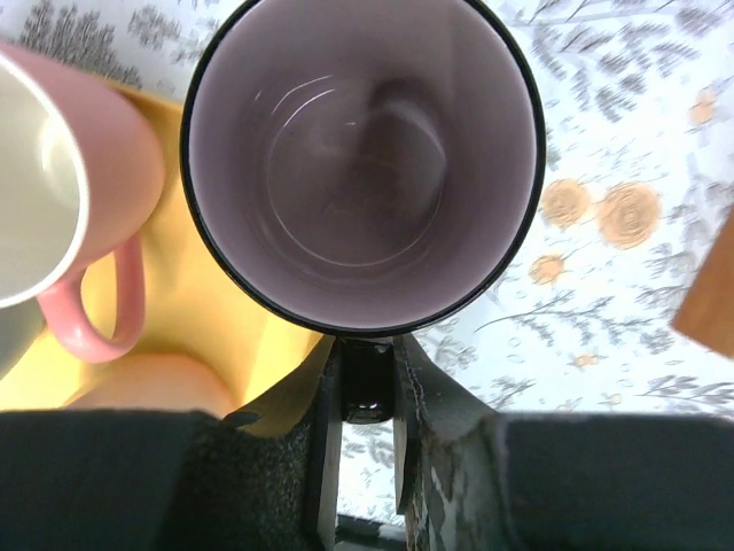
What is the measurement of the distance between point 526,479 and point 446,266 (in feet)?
0.35

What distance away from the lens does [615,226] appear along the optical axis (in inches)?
10.23

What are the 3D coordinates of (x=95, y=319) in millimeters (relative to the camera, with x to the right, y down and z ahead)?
(-151, 21, 244)

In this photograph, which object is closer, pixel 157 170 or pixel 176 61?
pixel 157 170

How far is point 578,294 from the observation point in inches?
10.61

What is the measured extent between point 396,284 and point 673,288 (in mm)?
222

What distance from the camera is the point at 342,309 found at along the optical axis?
123mm

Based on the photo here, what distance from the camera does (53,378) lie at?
0.25 metres

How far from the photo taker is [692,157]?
253 millimetres

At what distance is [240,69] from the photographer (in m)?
0.11

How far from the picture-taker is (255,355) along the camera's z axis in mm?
258

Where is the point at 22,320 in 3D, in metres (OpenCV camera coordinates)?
(-0.168, 0.019, 0.213)

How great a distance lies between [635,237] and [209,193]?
0.816 feet

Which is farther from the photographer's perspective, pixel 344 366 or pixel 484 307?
pixel 484 307

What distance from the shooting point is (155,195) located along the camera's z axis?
0.20 m

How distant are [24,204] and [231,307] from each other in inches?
4.12

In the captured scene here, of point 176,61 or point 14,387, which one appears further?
point 14,387
